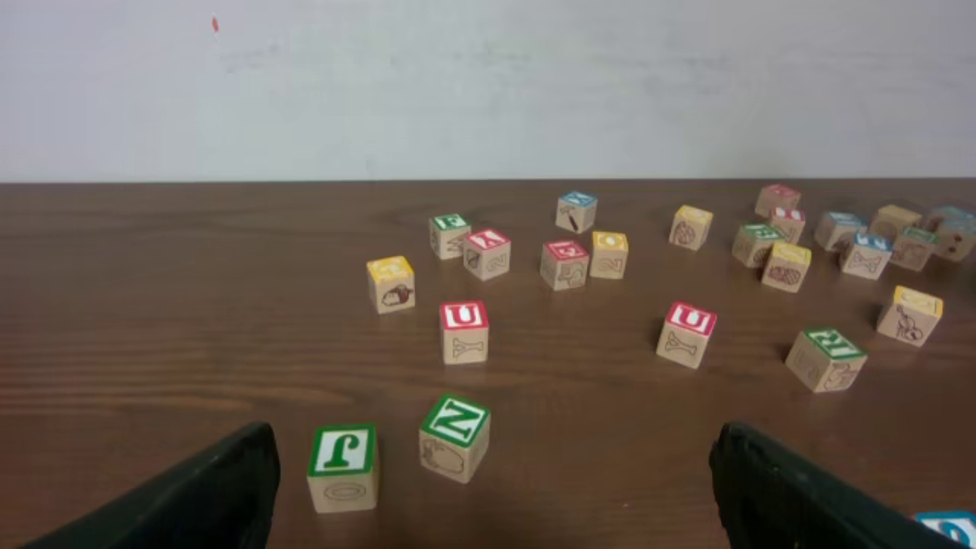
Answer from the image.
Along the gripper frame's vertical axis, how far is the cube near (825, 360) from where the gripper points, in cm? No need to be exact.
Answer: 12 centimeters down
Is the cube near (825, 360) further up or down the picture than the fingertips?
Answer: up
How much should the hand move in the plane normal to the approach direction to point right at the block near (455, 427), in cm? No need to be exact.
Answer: 2 centimeters to the left and 11 centimeters down
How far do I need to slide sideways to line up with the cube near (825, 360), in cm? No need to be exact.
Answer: 22 centimeters to the right
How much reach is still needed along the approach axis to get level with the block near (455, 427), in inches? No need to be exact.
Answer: 5 inches
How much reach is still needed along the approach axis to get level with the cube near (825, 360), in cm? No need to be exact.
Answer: 19 centimeters
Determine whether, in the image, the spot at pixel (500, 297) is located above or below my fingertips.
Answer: above
